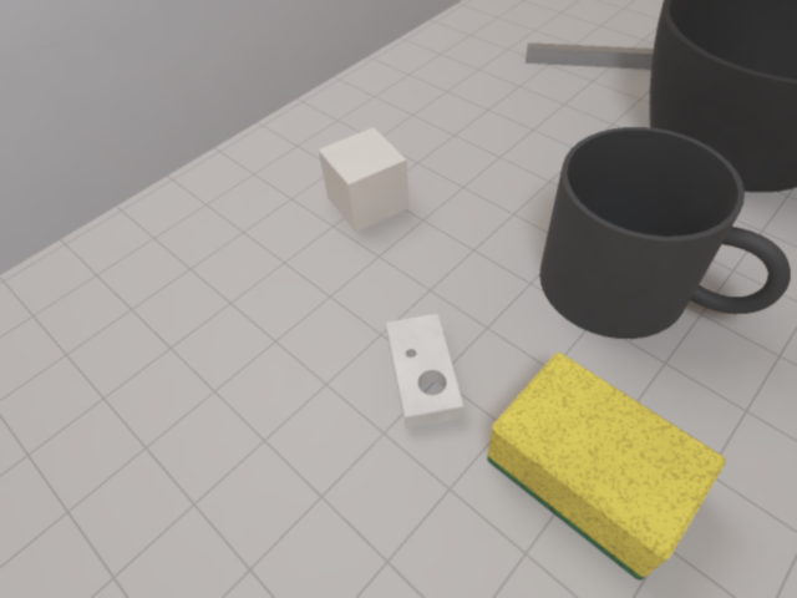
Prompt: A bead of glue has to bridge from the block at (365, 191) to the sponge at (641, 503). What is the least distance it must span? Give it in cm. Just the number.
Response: 16.7

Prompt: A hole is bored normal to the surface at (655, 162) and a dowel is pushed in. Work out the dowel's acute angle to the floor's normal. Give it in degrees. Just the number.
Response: 90

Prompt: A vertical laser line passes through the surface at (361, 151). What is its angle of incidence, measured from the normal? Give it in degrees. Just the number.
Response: 0

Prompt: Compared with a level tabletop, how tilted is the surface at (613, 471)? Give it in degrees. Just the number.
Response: 0

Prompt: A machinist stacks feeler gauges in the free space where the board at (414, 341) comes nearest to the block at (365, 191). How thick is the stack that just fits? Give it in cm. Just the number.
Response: 9.1

